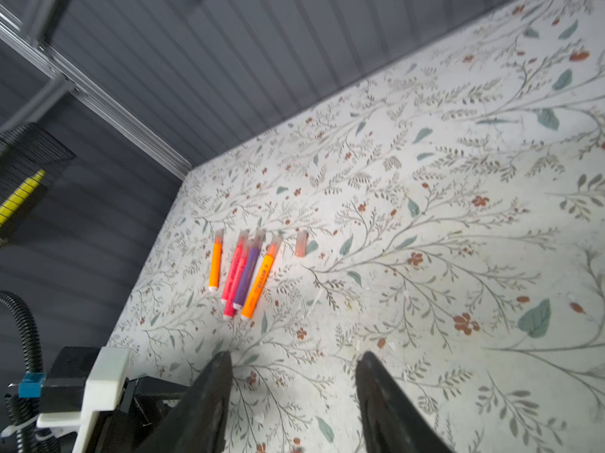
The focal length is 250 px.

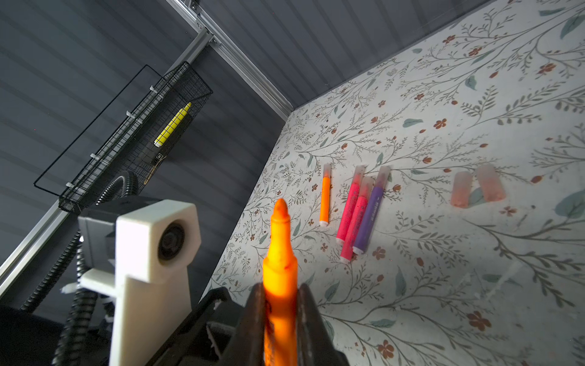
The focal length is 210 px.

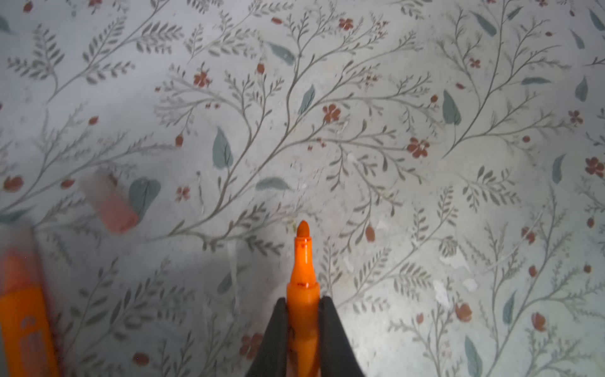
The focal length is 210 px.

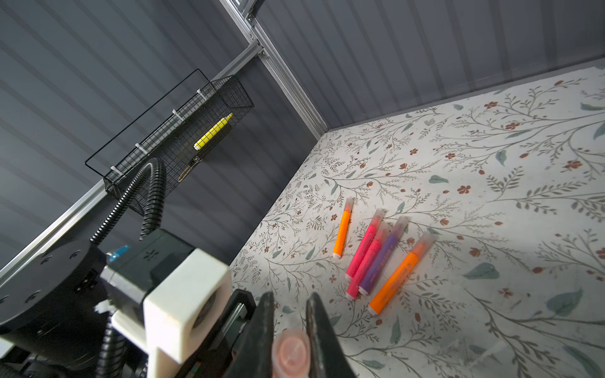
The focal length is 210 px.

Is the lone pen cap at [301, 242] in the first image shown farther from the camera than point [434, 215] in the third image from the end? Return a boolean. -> true
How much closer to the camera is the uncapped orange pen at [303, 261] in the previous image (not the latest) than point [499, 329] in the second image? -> 3.0 inches
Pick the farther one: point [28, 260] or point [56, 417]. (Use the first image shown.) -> point [28, 260]
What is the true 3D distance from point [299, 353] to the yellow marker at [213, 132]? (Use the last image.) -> 20.0 inches
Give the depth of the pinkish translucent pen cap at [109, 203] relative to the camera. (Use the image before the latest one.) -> 5.4 inches
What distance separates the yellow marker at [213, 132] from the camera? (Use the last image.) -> 19.9 inches
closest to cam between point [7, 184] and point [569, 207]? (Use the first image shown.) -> point [569, 207]
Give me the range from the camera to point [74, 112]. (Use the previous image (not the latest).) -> 6.0 inches
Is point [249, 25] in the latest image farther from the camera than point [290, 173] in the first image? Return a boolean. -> true
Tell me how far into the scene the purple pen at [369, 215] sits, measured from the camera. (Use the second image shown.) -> 11.6 inches
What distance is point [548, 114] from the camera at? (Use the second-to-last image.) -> 7.7 inches
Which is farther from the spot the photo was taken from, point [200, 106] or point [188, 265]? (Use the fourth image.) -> point [200, 106]
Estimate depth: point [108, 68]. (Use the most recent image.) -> 20.5 inches
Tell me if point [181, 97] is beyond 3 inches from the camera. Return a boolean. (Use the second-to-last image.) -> true
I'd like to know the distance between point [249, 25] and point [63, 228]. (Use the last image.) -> 28.3 inches
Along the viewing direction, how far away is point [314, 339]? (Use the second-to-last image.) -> 3.4 inches
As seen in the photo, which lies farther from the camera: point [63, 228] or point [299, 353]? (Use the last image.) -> point [63, 228]
